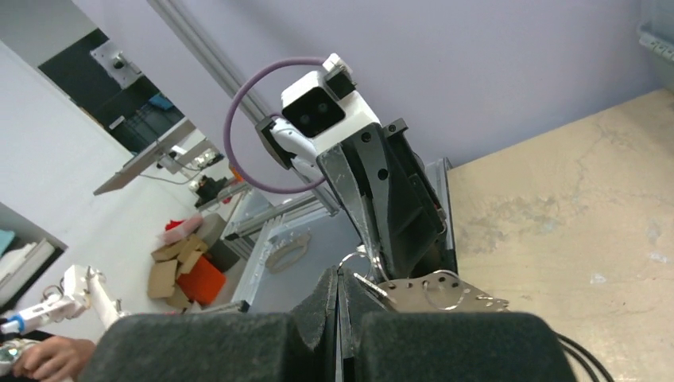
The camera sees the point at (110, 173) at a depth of 2.53 m.
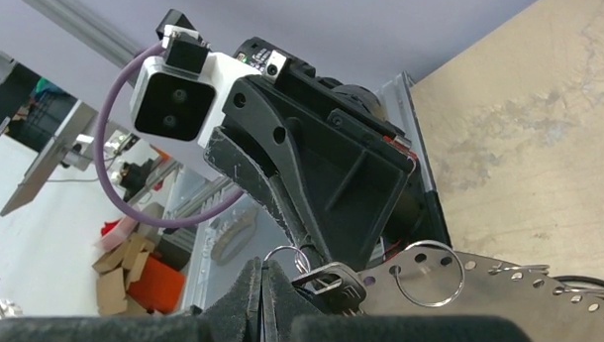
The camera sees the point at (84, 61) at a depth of 0.89 m.
